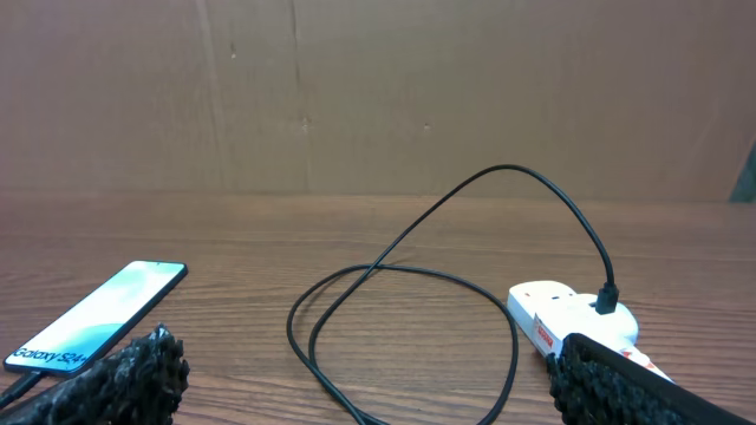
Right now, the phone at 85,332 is 37 centimetres from the gripper tips.
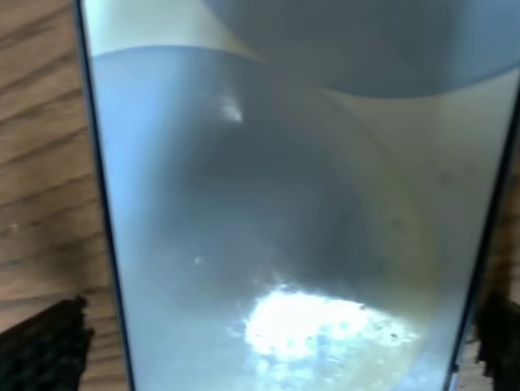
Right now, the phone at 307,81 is 6 centimetres from the gripper tips.
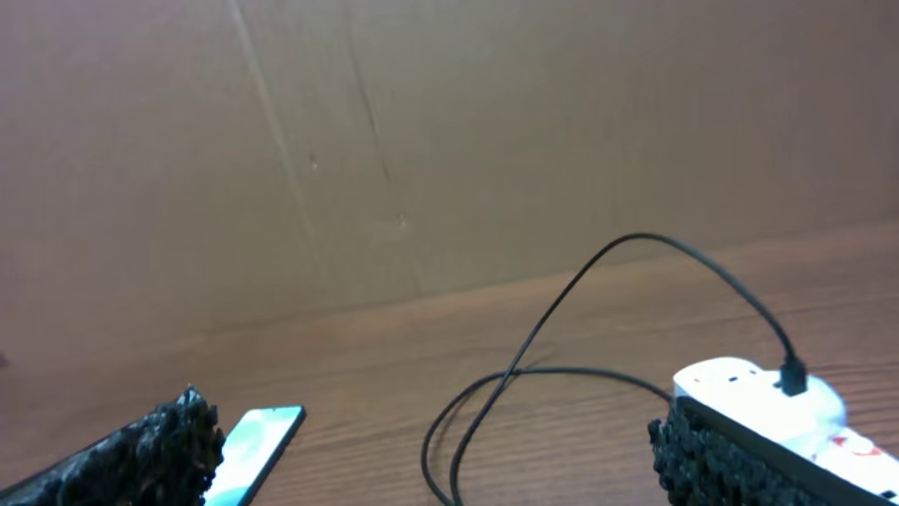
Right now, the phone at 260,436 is 42 centimetres from the gripper tips.
